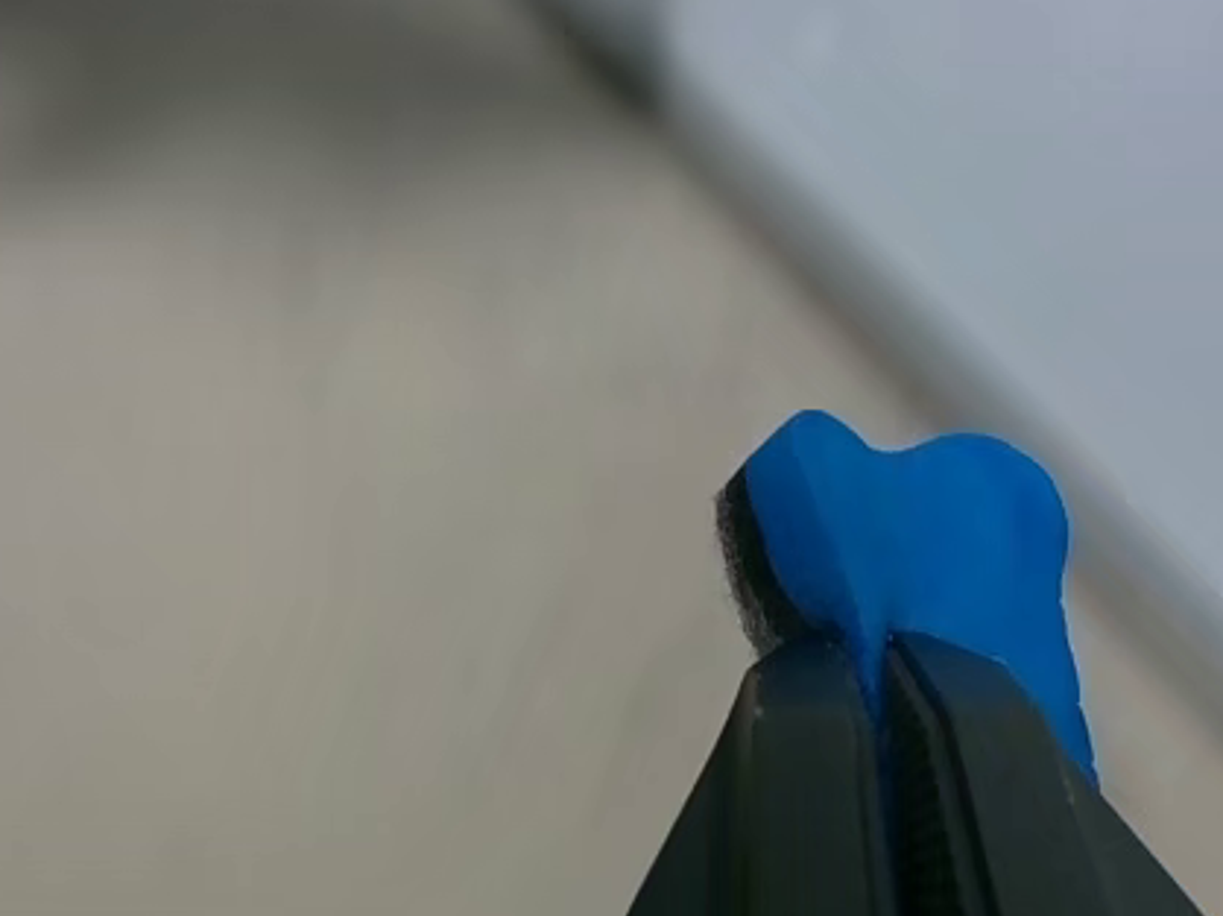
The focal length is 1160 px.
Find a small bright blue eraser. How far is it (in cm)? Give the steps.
Position in the image: (914, 551)
Edge pixels: (719, 527), (1067, 618)
Size in the image = √((1067 - 719)² + (618 - 527)²) = 360 px
Physical size ≈ 3.7 cm
Depth = focal length · physical size / size in the image = 1160 · 3.7 / 360 = 11.9 cm
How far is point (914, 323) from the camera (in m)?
0.194
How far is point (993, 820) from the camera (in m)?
0.069
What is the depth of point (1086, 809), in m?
0.072
